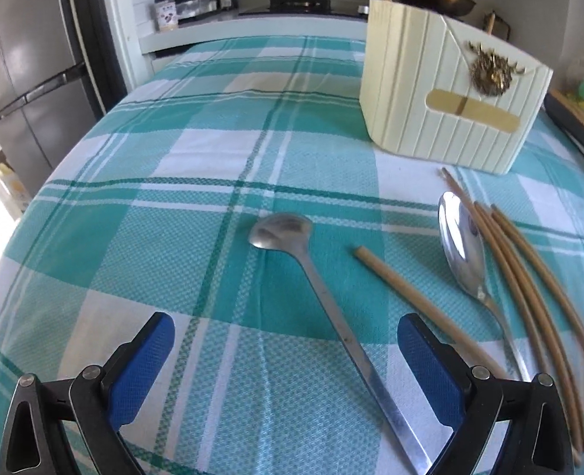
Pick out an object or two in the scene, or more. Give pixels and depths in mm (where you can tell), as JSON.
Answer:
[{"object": "white-lidded jar", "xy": [166, 12]}, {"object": "long-handled spoon", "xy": [332, 312], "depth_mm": 128}, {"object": "cream utensil holder", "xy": [451, 95], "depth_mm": 154}]

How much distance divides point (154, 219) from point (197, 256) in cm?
4.9

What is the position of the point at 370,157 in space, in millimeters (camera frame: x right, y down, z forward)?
(64, -65, 205)

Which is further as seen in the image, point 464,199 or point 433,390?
point 464,199

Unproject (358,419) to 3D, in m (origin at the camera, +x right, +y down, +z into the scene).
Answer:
(0.030, 0.080, 0.096)

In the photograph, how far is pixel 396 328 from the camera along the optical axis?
0.402 feet

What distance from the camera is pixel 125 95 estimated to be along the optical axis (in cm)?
53.4

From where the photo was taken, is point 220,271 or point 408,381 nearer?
point 408,381

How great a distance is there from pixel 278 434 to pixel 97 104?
864 millimetres

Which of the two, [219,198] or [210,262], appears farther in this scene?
[219,198]

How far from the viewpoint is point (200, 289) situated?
135mm

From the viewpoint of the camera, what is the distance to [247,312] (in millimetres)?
129

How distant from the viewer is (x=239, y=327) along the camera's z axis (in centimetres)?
12.3

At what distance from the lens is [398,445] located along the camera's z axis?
0.283 ft

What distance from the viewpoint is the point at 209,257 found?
5.81 inches

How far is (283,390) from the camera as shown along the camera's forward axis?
0.346 ft

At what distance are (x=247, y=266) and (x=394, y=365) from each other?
9.2 centimetres

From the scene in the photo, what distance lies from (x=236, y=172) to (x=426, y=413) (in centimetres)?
19.4
